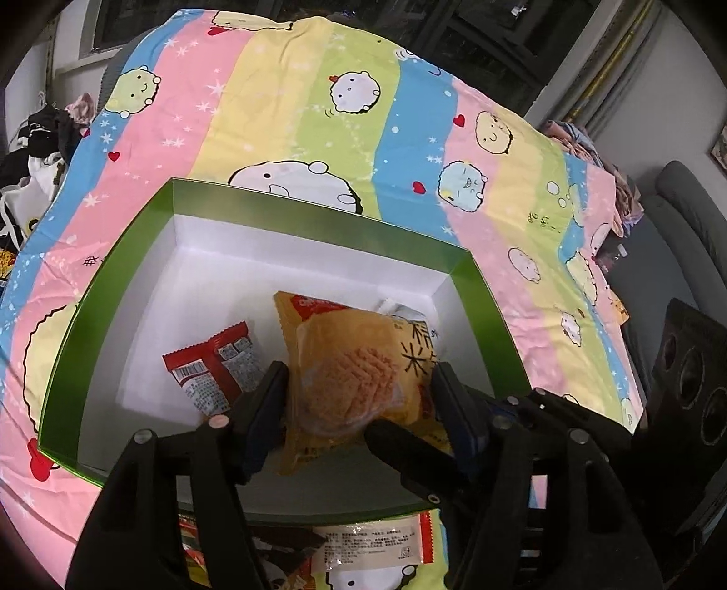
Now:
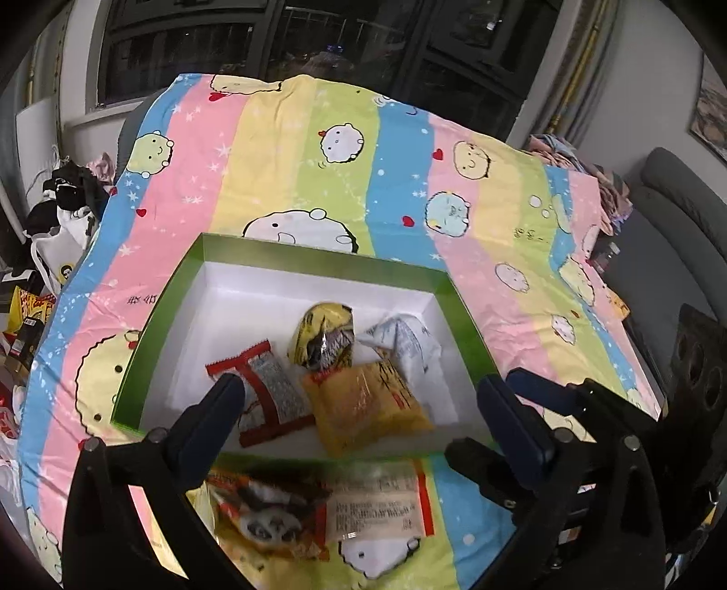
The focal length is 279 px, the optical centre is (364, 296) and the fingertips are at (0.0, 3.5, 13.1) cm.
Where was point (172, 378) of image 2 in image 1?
[124, 368]
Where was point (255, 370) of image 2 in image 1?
[226, 363]
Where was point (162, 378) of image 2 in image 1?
[111, 367]
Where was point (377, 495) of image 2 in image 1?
[374, 523]
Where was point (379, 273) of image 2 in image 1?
[386, 242]
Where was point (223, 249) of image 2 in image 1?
[199, 199]
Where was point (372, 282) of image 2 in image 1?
[378, 253]
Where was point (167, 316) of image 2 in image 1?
[117, 283]
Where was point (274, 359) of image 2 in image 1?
[252, 349]
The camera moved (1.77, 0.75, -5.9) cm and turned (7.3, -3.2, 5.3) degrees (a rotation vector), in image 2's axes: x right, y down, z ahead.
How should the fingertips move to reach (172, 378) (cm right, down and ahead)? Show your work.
In image 1: (124, 368)
Lens distortion: too large to triangulate
Estimated depth ≈ 18.8 cm
Right of the camera ≈ -16.2 cm
Down from the camera ≈ 6.9 cm
From the fingertips = (right, down, depth) - fingertips = (-16.2, 6.9, 18.8) - (0.0, 3.5, 13.1) = (-16.2, 3.4, 5.7) cm
If I closed now, would that point be between the fingertips? no
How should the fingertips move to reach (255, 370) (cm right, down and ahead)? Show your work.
In image 1: (226, 363)
Lens distortion: large, but it mostly cancels out here
With the camera's turn undone = (226, 363) rotated by (-7.3, 3.2, -5.3) degrees = (248, 412)
Shift in y = 412 - 370 = 42 px
Pixels from centre = 412 - 296 = 116 px
Depth = (focal length × move down - pixels from centre × move ahead) / shift = (279 × 0.75 - 116 × (-5.9)) / 42 = (209.25 - (-684.4)) / 42 = 893.65 / 42 = 21.3 cm
Right of the camera ≈ -9.1 cm
Down from the camera ≈ 6.1 cm
From the fingertips = (right, down, depth) - fingertips = (-9.1, 6.1, 21.3) - (0.0, 3.5, 13.1) = (-9.1, 2.6, 8.2) cm
If I closed now, would that point be between the fingertips? no
